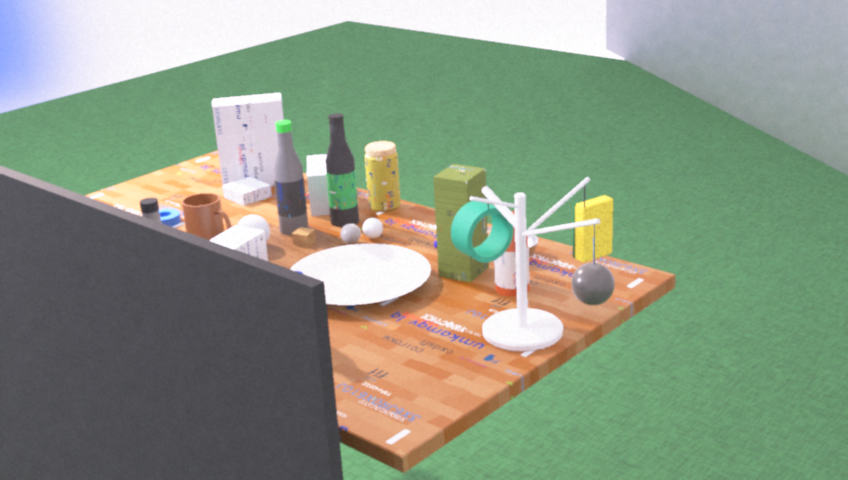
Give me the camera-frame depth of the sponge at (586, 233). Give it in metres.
1.85m
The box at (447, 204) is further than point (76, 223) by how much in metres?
0.35m
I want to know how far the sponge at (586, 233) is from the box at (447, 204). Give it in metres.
0.27m
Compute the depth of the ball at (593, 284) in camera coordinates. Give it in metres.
1.61m
